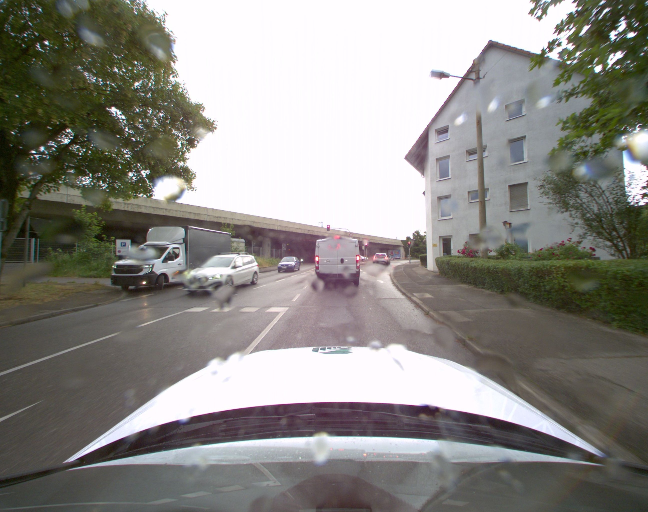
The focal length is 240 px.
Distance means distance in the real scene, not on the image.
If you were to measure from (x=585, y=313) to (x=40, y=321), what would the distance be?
1247 cm

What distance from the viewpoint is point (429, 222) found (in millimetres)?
18145

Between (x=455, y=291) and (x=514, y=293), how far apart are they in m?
1.63

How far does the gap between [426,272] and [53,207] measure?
3467 centimetres

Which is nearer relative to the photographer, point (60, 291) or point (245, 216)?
point (60, 291)

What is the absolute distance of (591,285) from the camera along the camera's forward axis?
14.4 feet

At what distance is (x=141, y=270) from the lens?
35.2ft

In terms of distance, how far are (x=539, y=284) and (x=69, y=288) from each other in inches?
640

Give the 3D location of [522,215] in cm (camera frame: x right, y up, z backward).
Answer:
(1113, 223, -1393)

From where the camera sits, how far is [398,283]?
11.0 metres

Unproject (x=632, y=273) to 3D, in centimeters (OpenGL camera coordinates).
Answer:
(465, -29, -370)

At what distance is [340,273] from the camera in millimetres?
10842

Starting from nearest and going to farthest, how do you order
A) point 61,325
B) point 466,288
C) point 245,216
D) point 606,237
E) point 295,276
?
point 61,325 → point 606,237 → point 466,288 → point 295,276 → point 245,216

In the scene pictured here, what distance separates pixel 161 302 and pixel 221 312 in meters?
3.04

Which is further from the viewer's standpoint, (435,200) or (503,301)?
(435,200)

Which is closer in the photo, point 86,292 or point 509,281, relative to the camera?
point 509,281

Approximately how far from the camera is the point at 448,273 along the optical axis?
40.5 ft

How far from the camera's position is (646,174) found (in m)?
7.56

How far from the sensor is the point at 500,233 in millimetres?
14546

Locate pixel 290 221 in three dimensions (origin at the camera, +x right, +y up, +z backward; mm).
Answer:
(-6603, 5778, -42629)

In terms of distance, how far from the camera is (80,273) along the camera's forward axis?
16.4 m

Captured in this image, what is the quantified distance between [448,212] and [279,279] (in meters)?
12.3

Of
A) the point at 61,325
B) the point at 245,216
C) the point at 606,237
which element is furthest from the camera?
the point at 245,216
